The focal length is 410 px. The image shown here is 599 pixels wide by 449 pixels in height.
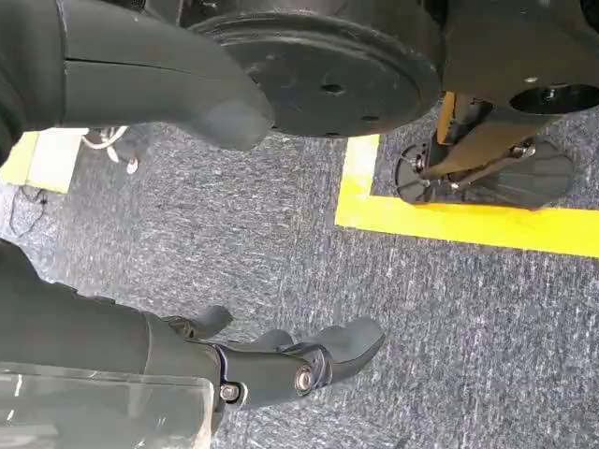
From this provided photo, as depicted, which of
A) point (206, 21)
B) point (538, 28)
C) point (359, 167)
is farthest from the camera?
point (359, 167)

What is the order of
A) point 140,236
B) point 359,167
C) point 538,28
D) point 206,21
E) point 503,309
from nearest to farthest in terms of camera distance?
point 206,21, point 538,28, point 503,309, point 359,167, point 140,236

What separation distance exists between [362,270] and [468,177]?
261 millimetres

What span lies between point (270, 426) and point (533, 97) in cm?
72.8

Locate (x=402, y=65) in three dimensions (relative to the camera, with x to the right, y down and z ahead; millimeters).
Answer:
(37, -57, 147)

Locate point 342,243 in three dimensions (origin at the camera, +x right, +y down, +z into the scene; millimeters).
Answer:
(77, 35, 754)

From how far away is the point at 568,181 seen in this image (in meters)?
0.56

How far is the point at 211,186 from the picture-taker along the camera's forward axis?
97.4 cm

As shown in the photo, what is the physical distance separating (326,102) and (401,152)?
57.7cm

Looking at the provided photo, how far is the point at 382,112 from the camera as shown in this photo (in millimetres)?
176

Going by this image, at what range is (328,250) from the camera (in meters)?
0.77

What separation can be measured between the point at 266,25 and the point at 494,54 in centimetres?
13.4

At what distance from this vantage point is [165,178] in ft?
3.56

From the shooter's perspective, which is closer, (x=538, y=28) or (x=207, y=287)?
(x=538, y=28)

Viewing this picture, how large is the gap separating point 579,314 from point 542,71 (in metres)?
0.44

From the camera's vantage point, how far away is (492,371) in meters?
0.59

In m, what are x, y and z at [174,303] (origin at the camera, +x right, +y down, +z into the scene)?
(-0.313, 0.197, 0.990)

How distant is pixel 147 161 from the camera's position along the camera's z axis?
44.96 inches

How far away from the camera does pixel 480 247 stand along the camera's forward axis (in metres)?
0.62

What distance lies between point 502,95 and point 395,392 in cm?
53.2

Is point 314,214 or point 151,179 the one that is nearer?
point 314,214

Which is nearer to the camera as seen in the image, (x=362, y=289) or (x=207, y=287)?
(x=362, y=289)

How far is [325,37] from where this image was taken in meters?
0.13
